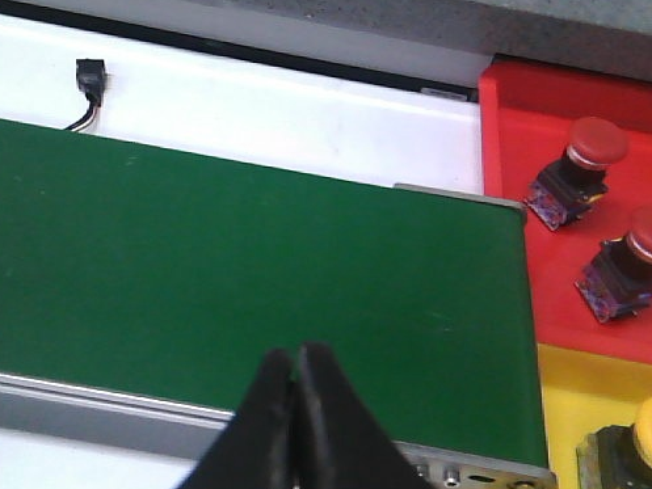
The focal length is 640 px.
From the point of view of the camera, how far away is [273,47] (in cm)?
52.9

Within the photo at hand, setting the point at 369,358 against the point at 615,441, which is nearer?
the point at 369,358

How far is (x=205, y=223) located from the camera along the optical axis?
1.124 ft

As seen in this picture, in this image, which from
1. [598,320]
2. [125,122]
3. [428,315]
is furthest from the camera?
[125,122]

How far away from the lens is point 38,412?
11.99 inches

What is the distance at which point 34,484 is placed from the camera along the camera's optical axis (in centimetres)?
32.3

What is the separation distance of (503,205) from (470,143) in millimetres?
143

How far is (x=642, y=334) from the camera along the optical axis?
425 millimetres

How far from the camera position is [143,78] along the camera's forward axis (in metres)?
0.501

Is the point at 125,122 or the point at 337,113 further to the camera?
the point at 337,113

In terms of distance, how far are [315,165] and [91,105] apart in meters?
0.172

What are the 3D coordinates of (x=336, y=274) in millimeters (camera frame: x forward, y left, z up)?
(336, -5, -16)

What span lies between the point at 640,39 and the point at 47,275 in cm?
42.1

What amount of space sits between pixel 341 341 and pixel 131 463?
0.420ft

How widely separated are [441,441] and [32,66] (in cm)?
41.2

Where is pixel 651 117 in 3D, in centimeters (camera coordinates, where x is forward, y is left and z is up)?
(52.8, -25.7, 10.1)

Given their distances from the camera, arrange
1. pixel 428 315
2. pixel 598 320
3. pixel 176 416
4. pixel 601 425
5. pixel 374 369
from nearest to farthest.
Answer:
pixel 176 416 → pixel 374 369 → pixel 428 315 → pixel 601 425 → pixel 598 320

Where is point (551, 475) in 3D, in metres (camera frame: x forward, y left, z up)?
(0.292, -0.097, -0.100)

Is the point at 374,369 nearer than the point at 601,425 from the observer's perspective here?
Yes

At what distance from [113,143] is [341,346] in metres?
0.175

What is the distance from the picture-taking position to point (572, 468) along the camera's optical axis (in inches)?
14.55

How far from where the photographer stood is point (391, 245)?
352 millimetres

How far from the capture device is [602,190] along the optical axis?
1.440ft
